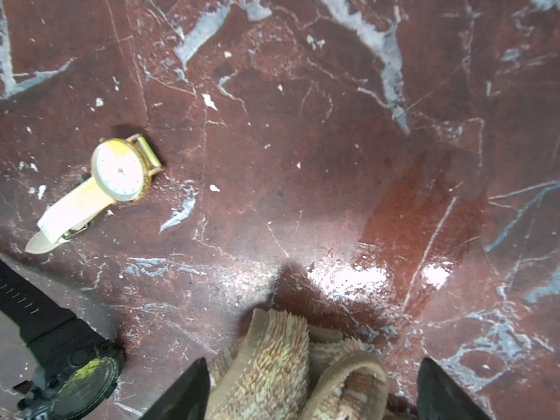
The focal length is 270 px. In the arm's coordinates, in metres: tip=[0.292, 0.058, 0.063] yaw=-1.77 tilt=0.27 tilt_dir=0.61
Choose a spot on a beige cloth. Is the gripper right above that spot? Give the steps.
Beige cloth: at (267, 356)
Where the gripper would land: (332, 290)
Offset right in the picture: about -0.026 m
Offset up in the picture: about -0.017 m
Picture right, in the arm's axes = (cos(yaw), sin(yaw)) = (cos(-1.77), sin(-1.77)) = (-0.198, -0.980)
Picture up, in the arm's axes = (-sin(yaw), cos(yaw)) = (0.980, -0.198)
Move = offset right * picture right + offset up * picture up = -0.026 * (-0.198, -0.980) + (-0.017) * (0.980, -0.198) = (-0.012, 0.029) m
Target = tip + move = (0.292, 0.058) + (-0.012, 0.029) = (0.280, 0.087) m
Distance to move = sqrt((-0.012)^2 + 0.029^2) = 0.031 m
Lined up (within 0.02 m)? 0.031 >= 0.02, so no
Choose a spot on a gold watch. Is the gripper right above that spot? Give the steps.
Gold watch: at (120, 172)
Where the gripper would land: (332, 290)
Offset right in the picture: about -0.113 m
Offset up in the picture: about 0.058 m
Picture right, in the arm's axes = (cos(yaw), sin(yaw)) = (cos(-1.77), sin(-1.77)) = (-0.198, -0.980)
Picture up, in the arm's axes = (-sin(yaw), cos(yaw)) = (0.980, -0.198)
Move = offset right * picture right + offset up * picture up = -0.113 * (-0.198, -0.980) + 0.058 * (0.980, -0.198) = (0.079, 0.099) m
Target = tip + move = (0.292, 0.058) + (0.079, 0.099) = (0.371, 0.157) m
Distance to move = sqrt(0.079^2 + 0.099^2) = 0.127 m
Lined up (within 0.02 m)? 0.127 >= 0.02, so no
